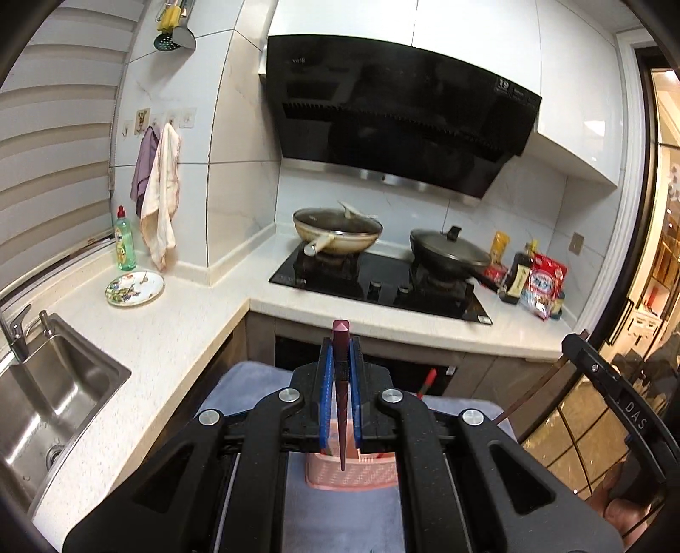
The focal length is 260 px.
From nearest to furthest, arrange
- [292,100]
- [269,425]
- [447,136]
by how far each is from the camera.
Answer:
[269,425] < [292,100] < [447,136]

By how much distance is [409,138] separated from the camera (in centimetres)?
86.0

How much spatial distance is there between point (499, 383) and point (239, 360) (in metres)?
0.913

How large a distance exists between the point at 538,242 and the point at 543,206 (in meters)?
0.197

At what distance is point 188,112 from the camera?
52.0 centimetres

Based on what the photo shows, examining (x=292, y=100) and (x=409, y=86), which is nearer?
(x=409, y=86)

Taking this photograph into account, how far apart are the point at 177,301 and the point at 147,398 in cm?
33.6

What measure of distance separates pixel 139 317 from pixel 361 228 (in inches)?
29.16

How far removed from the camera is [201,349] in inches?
19.55

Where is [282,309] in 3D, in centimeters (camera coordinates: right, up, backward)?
(-16.3, -9.2, -71.7)

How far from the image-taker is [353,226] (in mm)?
875

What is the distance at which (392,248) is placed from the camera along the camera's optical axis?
1210 millimetres

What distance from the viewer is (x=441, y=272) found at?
856 mm

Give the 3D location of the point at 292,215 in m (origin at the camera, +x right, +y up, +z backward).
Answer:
(-0.235, 0.295, -1.225)

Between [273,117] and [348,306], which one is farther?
[273,117]

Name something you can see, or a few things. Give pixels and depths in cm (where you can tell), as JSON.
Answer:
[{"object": "patterned plate", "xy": [135, 288], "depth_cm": 60.4}, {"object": "pink perforated basket", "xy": [353, 474], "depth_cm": 30.1}, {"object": "steel sink", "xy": [55, 391]}, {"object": "lidded beige pan", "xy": [338, 229], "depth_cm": 83.7}, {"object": "green soap bottle", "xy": [124, 242], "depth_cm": 65.6}, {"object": "dark maroon chopstick", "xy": [341, 383]}]

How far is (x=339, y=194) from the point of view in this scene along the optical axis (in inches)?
45.53

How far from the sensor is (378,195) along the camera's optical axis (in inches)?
44.75
